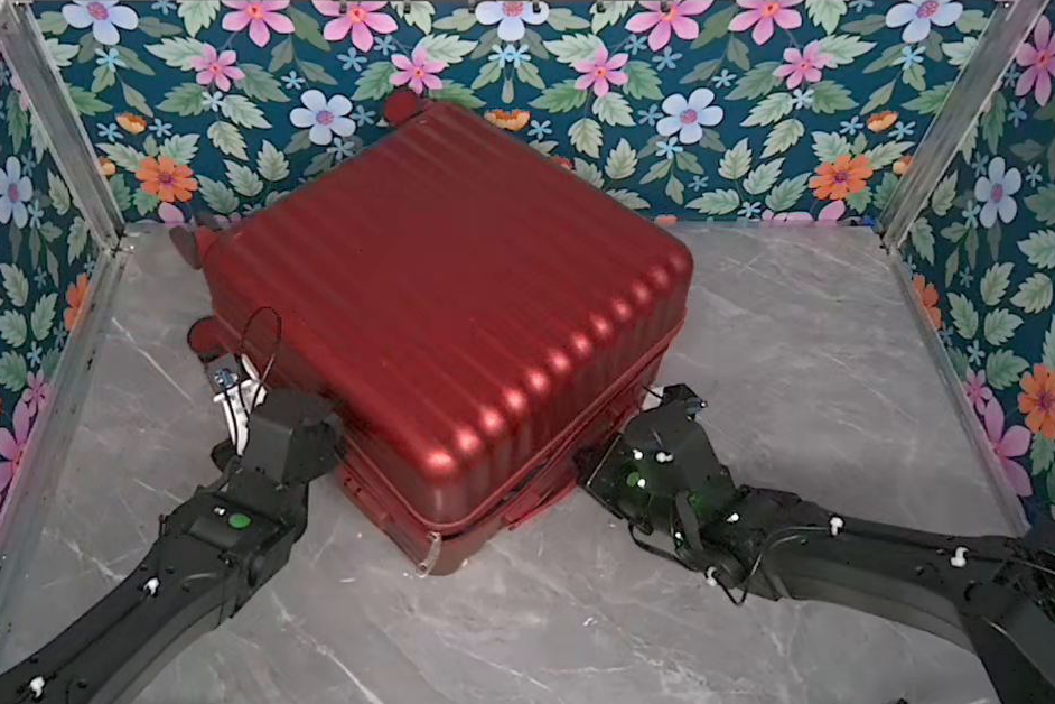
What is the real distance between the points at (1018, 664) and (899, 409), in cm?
63.9
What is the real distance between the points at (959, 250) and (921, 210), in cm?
10.1
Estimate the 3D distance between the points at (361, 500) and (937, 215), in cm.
90.4
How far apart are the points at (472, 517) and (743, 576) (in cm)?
25.6
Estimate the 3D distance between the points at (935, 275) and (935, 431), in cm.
27.1
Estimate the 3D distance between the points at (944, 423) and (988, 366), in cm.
11.4
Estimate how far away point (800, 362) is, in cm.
107.1
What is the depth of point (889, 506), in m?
0.939
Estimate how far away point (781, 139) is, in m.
1.150
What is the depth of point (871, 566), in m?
0.546
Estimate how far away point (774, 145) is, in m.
1.154
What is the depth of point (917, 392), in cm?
104.9
